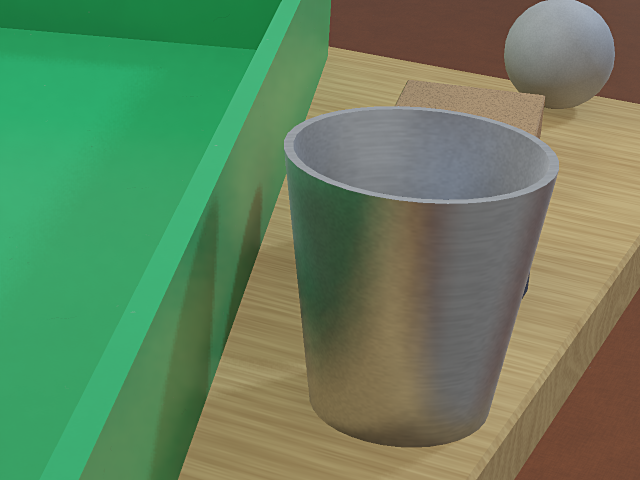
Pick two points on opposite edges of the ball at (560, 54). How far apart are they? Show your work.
Actual size ~ 5.6 cm
Edge pixels: (504, 54), (614, 54)
Apparent size = 614 - 504 = 110 px
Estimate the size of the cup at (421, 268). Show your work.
Actual size ~ 11.4 cm
Edge pixels: (421, 107), (421, 446)
Apparent size = 446 - 107 = 339 px
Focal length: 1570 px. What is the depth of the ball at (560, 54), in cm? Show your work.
Depth = focal length * actual size / apparent size = 1570 * 5.6 / 110 = 79.9 cm
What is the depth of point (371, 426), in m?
0.498
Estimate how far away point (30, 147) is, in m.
0.717
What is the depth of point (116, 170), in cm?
69.7
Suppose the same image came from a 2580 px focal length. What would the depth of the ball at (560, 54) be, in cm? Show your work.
Depth = focal length * actual size / apparent size = 2580 * 5.6 / 110 = 131.3 cm
